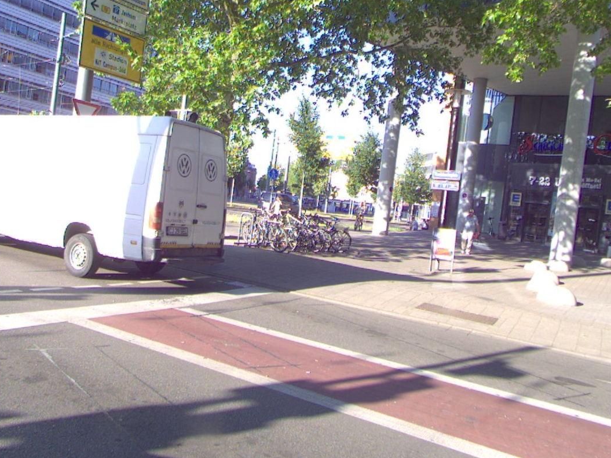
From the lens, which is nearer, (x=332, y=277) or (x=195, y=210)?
(x=195, y=210)

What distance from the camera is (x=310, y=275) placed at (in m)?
12.3

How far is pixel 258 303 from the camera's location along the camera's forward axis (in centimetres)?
896

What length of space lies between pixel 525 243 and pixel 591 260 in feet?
20.5

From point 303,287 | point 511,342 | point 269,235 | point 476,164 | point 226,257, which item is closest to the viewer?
point 511,342

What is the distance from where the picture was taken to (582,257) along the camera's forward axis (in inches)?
1192

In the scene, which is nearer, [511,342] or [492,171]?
[511,342]

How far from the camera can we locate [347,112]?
58.7ft

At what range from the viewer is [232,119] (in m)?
17.3

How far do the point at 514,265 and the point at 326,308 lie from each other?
611 inches

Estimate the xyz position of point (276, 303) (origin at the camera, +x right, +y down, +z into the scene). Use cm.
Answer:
(-47, 113, 905)

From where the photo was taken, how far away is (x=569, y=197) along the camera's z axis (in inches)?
939

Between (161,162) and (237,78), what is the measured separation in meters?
9.53

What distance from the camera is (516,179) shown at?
36290mm

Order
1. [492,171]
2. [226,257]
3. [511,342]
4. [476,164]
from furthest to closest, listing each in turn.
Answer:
[492,171] → [476,164] → [226,257] → [511,342]

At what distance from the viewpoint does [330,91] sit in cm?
2177

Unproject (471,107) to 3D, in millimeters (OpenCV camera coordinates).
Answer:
(10159, -7258, 36067)

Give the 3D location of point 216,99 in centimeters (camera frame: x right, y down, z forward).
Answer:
(-264, -371, 1666)

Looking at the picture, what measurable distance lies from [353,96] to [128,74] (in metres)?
6.87

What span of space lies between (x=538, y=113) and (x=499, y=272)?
24686 millimetres

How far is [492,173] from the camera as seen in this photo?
40.0 meters

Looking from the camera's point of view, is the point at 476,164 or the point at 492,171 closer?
the point at 476,164

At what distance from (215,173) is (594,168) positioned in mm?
29472
